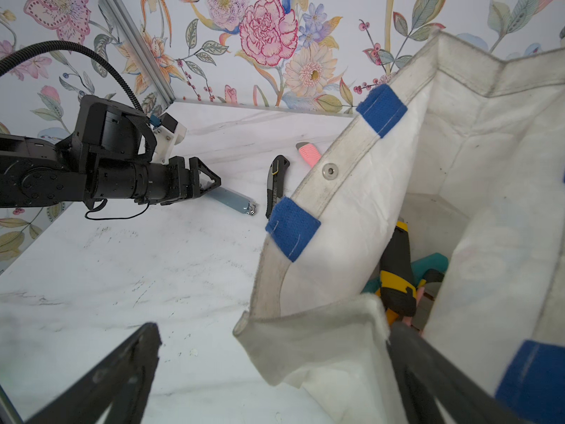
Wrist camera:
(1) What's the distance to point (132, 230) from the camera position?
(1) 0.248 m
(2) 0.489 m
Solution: (2)
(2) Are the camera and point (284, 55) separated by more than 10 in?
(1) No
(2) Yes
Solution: (2)
